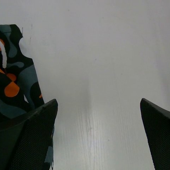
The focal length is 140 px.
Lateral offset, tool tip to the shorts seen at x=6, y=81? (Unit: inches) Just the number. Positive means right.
-3.9

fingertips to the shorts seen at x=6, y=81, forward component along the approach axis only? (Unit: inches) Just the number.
0.8

